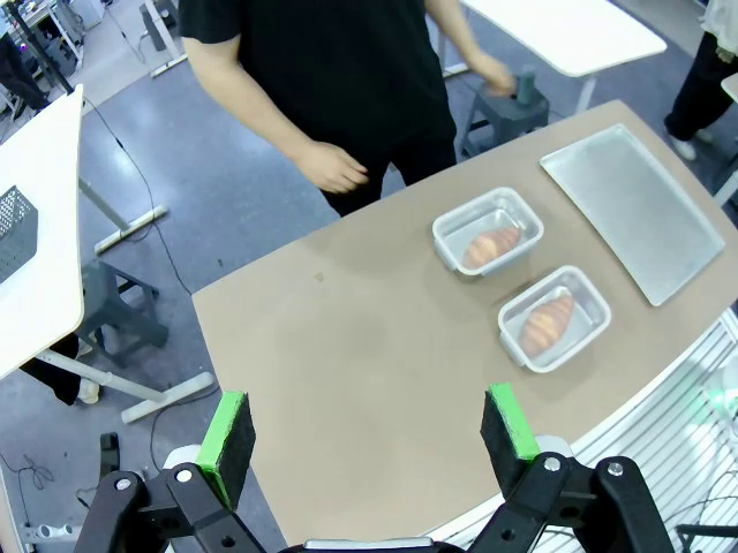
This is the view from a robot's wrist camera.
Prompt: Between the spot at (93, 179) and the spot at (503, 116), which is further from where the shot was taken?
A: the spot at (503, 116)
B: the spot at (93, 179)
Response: B

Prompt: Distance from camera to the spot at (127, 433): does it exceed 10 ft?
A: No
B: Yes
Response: A

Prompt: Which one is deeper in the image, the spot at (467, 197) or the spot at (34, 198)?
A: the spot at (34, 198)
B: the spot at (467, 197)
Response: A

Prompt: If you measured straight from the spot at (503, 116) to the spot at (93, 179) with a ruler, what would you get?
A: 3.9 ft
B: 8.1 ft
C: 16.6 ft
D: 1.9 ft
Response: B

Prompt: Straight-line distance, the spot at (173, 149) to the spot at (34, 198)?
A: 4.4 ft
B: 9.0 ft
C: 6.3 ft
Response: A

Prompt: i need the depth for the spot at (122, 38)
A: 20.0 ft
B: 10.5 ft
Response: B

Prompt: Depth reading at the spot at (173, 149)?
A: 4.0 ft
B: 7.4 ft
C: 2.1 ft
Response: B

